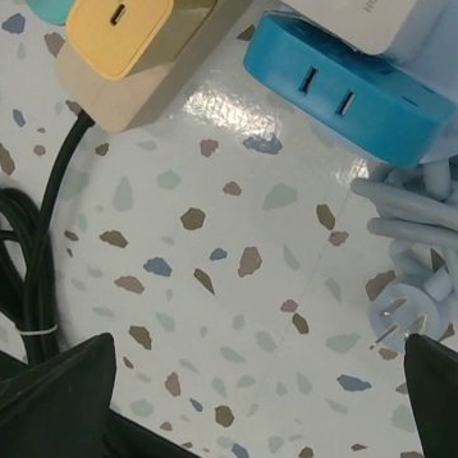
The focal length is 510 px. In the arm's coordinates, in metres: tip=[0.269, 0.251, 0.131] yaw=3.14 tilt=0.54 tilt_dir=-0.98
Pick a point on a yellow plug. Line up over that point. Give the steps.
Yellow plug: pixel (132, 19)
Spot straight below the gripper: (338, 224)
Gap right in the picture ~ -0.060 m
Gap up in the picture ~ 0.090 m
Picture right, in the arm's axes = (cos(yaw), sin(yaw)) = (cos(3.14), sin(3.14)) = (-1.000, 0.002)
Picture up, in the arm's axes = (-sin(yaw), cos(yaw)) = (-0.002, -1.000)
Move = gap right * picture right + gap up * picture up = -0.060 * (-1.000, 0.002) + 0.090 * (-0.002, -1.000) = (0.060, -0.090) m
Target = tip + move = (0.269, 0.251) + (0.060, -0.090) = (0.329, 0.161) m
Distance to move = sqrt(0.060**2 + (-0.090)**2) = 0.108 m
Lined up before moving (within 0.02 m)? 0.108 >= 0.02, so no
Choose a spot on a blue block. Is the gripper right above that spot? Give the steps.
Blue block: pixel (374, 105)
Spot straight below the gripper: (338, 224)
Gap right in the picture ~ 0.025 m
Gap up in the picture ~ 0.066 m
Picture right, in the arm's axes = (cos(yaw), sin(yaw)) = (cos(3.14), sin(3.14)) = (-1.000, 0.002)
Picture up, in the arm's axes = (-sin(yaw), cos(yaw)) = (-0.002, -1.000)
Move = gap right * picture right + gap up * picture up = 0.025 * (-1.000, 0.002) + 0.066 * (-0.002, -1.000) = (-0.025, -0.066) m
Target = tip + move = (0.269, 0.251) + (-0.025, -0.066) = (0.244, 0.185) m
Distance to move = sqrt((-0.025)**2 + (-0.066)**2) = 0.071 m
Lined up (within 0.02 m)? 0.071 >= 0.02, so no
